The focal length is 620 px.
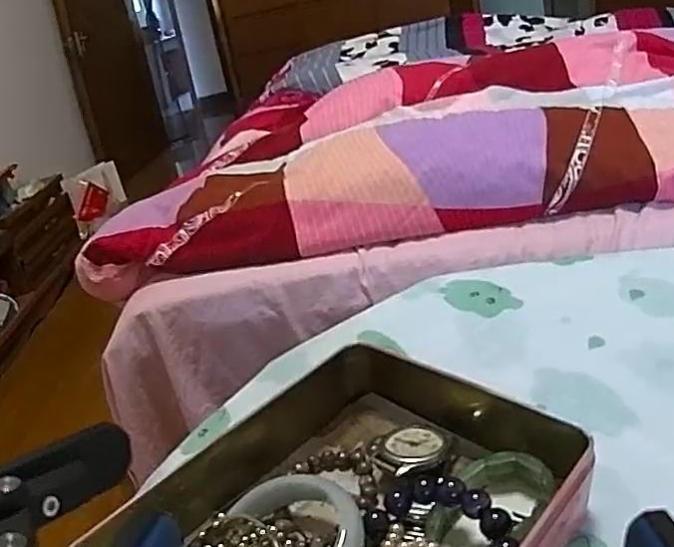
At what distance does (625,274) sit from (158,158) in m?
3.929

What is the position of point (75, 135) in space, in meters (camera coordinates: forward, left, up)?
(3.142, 1.462, 0.800)

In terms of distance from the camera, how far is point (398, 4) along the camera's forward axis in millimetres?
3044

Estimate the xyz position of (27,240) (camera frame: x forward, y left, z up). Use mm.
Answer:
(2050, 1141, 149)

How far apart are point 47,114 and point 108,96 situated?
639 mm

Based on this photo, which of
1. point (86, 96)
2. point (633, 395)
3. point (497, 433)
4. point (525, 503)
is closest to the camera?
point (525, 503)

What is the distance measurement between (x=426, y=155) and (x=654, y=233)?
358 millimetres

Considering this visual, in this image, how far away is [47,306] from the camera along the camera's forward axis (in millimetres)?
2097

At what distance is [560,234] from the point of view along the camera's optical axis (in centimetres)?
83.9

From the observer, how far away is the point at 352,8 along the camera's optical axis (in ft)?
10.057

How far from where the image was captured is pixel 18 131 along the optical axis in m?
2.598

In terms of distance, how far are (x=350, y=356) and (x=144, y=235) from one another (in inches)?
27.84

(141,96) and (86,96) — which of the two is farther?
(141,96)

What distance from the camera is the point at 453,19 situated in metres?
2.033

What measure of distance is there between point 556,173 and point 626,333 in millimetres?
546

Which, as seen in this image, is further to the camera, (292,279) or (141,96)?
(141,96)

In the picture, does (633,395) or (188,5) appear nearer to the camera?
(633,395)

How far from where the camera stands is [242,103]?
340.2 centimetres

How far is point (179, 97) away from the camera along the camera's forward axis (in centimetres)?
441.1

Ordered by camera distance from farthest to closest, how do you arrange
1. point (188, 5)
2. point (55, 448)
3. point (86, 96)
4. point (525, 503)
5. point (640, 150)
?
point (188, 5), point (86, 96), point (640, 150), point (525, 503), point (55, 448)

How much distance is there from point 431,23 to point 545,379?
1.950m

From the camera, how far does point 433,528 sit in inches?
9.74

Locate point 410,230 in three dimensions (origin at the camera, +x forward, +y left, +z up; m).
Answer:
(0.875, -0.104, 0.062)
